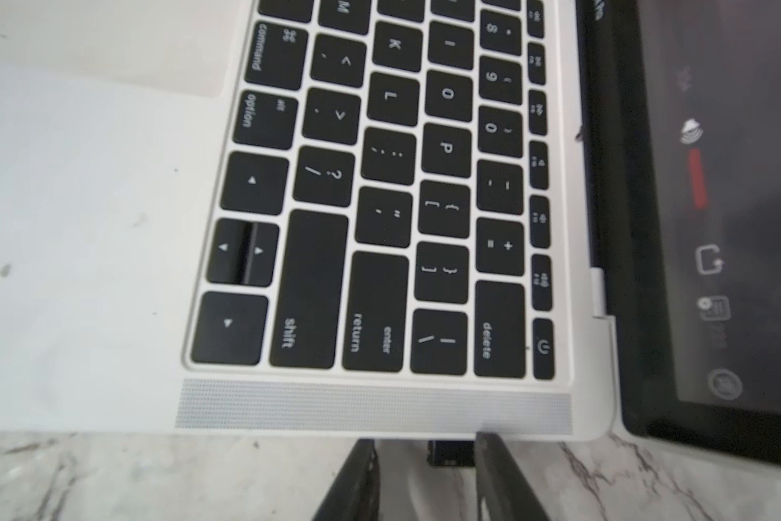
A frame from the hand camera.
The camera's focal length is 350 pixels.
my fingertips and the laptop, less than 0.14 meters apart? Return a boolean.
True
